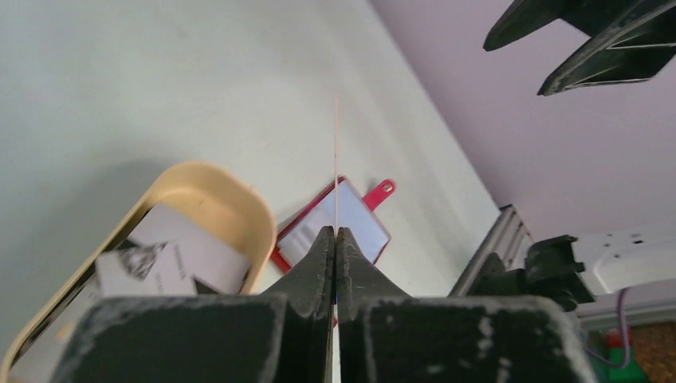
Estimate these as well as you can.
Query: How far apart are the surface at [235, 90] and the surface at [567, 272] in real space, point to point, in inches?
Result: 18.3 inches
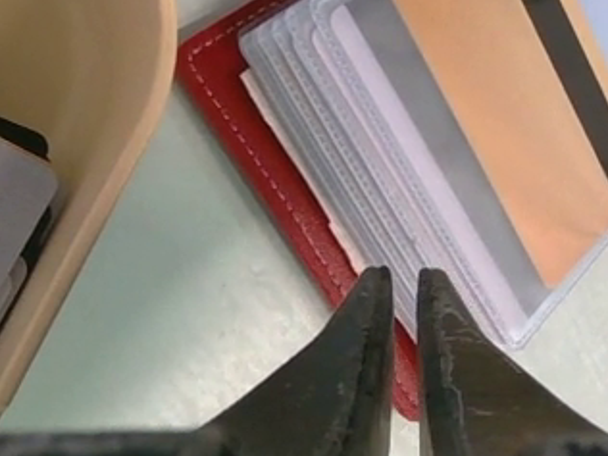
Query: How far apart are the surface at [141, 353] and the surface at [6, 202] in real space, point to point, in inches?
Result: 2.0 inches
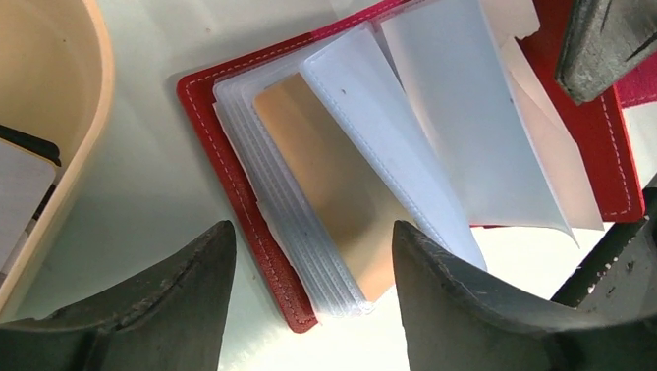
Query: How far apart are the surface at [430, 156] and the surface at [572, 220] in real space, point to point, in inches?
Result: 2.2 inches
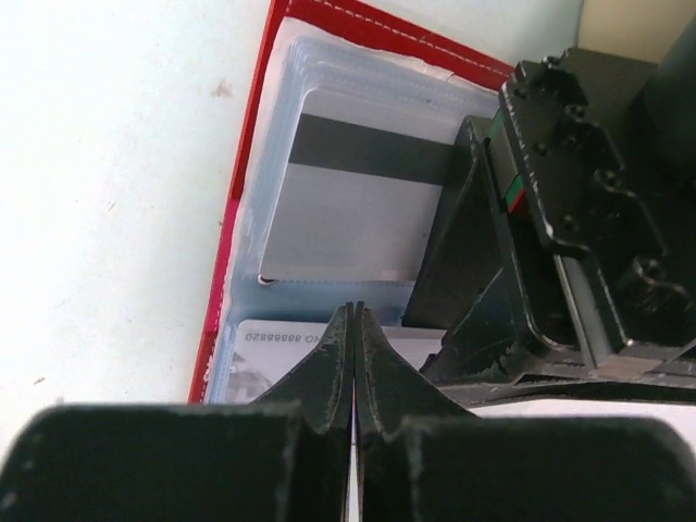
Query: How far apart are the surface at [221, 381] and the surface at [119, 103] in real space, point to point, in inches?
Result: 3.4 inches
